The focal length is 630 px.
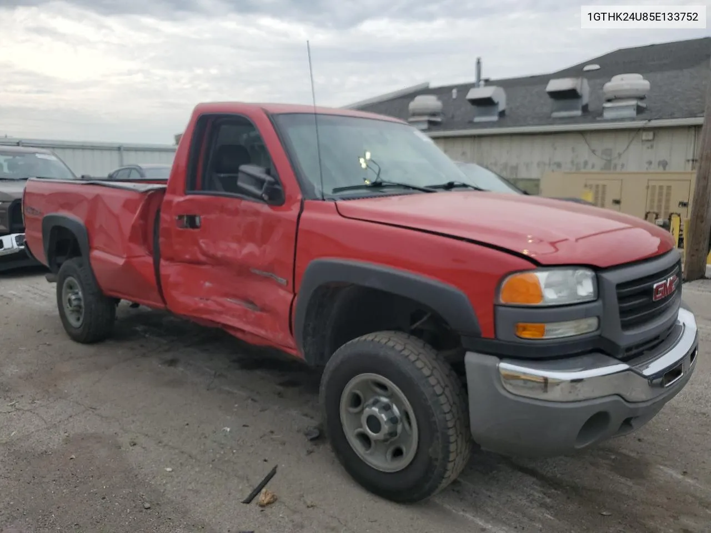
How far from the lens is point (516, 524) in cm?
290

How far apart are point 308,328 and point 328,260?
1.50 ft

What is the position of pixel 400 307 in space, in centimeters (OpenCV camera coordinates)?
(25, 23, 342)

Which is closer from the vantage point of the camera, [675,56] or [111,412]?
[111,412]

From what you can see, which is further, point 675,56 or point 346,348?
point 675,56

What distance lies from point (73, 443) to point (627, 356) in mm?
3078

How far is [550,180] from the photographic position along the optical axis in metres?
13.0

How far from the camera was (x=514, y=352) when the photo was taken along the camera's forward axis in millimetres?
2615

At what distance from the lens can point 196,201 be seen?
4102 mm

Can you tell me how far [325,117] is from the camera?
4.03 meters

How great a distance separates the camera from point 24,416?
408cm

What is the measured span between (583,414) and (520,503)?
0.79 m

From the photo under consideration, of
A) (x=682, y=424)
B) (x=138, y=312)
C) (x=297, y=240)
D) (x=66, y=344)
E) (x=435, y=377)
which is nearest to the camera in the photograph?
(x=435, y=377)

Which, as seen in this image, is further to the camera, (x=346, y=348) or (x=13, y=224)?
(x=13, y=224)

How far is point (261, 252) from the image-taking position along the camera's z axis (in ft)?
11.9

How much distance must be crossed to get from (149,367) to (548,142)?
14411 mm

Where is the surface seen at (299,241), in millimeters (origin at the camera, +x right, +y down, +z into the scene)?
(-301, -133, 3375)

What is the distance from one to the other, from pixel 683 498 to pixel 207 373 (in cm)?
329

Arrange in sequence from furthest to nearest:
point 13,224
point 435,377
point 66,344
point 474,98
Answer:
point 474,98 > point 13,224 > point 66,344 > point 435,377

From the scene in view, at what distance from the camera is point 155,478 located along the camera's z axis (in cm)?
328

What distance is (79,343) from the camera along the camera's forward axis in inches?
222

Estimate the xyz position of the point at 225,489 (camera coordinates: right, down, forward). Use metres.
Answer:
(-0.66, 1.14, 3.18)

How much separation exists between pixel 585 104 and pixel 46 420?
1677 cm
